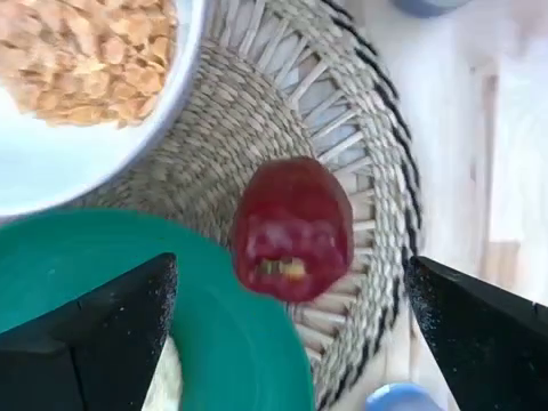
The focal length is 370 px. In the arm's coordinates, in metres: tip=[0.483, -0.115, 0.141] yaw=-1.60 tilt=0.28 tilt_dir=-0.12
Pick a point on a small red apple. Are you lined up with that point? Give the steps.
Small red apple: pixel (292, 228)
Where the gripper would land: (281, 239)
Error right in the image ≈ 0.005 m
Error up in the image ≈ 0.004 m
Image right, in the arm's axes = (cos(yaw), sin(yaw)) = (cos(-1.60), sin(-1.60)) = (-0.029, -1.000)
Image up, in the arm's axes = (-sin(yaw), cos(yaw)) = (1.000, -0.029)
Move = error right × image right + error up × image up = 0.005 × (-0.029, -1.000) + 0.004 × (1.000, -0.029) = (0.004, -0.005) m
Target = tip + move = (0.483, -0.115) + (0.004, -0.005) = (0.487, -0.120) m
Length of the move = √(0.004² + (-0.005)²) = 0.006 m
Lined up (within 0.02 m)? 0.006 < 0.02, so yes
